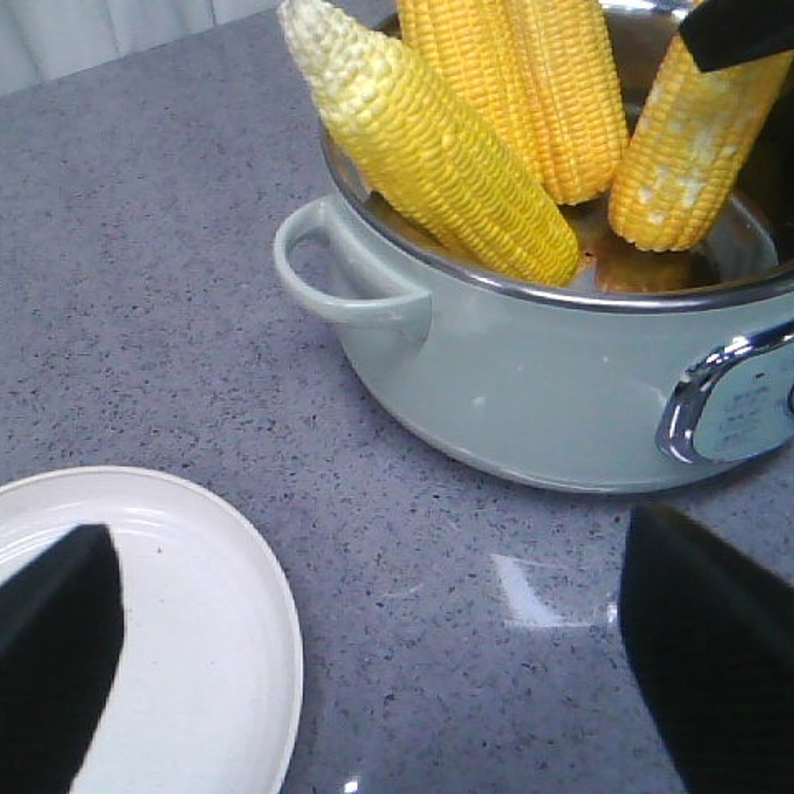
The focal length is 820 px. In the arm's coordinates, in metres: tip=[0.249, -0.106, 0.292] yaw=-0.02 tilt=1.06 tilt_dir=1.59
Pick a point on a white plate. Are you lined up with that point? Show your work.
White plate: at (202, 710)
Spot straight below the gripper: below the image
Gap right in the image ≈ -0.075 m
Gap up in the image ≈ 0.044 m
Image right, in the arm's axes = (cos(yaw), sin(yaw)) = (cos(-0.02), sin(-0.02)) = (1.000, -0.020)
Image up, in the arm's axes = (-sin(yaw), cos(yaw)) = (0.020, 1.000)
Move = gap right · image right + gap up · image up = -0.075 · (1.000, -0.020) + 0.044 · (0.020, 1.000) = (-0.074, 0.045) m
Goal = tip + move = (0.249, -0.106) + (-0.074, 0.045) = (0.175, -0.061) m
Length of the move = √((-0.074)² + 0.045²) = 0.087 m
Lined up (within 0.02 m)? 0.087 ≥ 0.02, so no
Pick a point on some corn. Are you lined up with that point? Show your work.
Corn: at (412, 136)
Spot straight below the gripper: below the image
Gap right in the image ≈ 0.011 m
Gap up in the image ≈ 0.189 m
Image right, in the arm's axes = (cos(yaw), sin(yaw)) = (cos(-0.02), sin(-0.02)) = (1.000, -0.020)
Image up, in the arm's axes = (-sin(yaw), cos(yaw)) = (0.020, 1.000)
Move = gap right · image right + gap up · image up = 0.011 · (1.000, -0.020) + 0.189 · (0.020, 1.000) = (0.015, 0.189) m
Goal = tip + move = (0.249, -0.106) + (0.015, 0.189) = (0.264, 0.083) m
Length of the move = √(0.015² + 0.189²) = 0.190 m
Lined up (within 0.02 m)? 0.190 ≥ 0.02, so no
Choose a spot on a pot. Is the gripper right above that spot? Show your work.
Pot: at (578, 387)
Spot straight below the gripper: below the image
Gap right in the image ≈ 0.069 m
Gap up in the image ≈ 0.128 m
Image right, in the arm's axes = (cos(yaw), sin(yaw)) = (cos(-0.02), sin(-0.02)) = (1.000, -0.020)
Image up, in the arm's axes = (-sin(yaw), cos(yaw)) = (0.020, 1.000)
Move = gap right · image right + gap up · image up = 0.069 · (1.000, -0.020) + 0.128 · (0.020, 1.000) = (0.072, 0.127) m
Goal = tip + move = (0.249, -0.106) + (0.072, 0.127) = (0.321, 0.021) m
Length of the move = √(0.072² + 0.127²) = 0.146 m
Lined up (within 0.02 m)? 0.146 ≥ 0.02, so no
